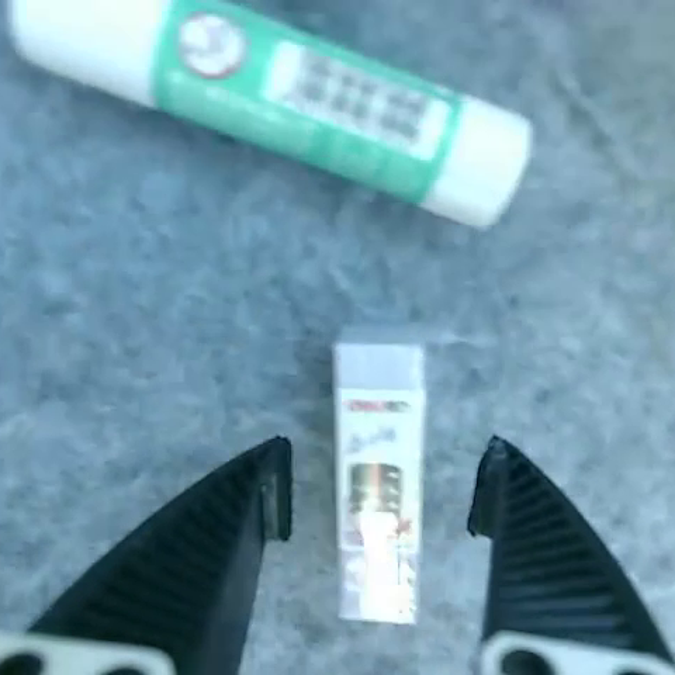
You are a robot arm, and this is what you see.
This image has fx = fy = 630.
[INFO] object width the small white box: 0.016 metres
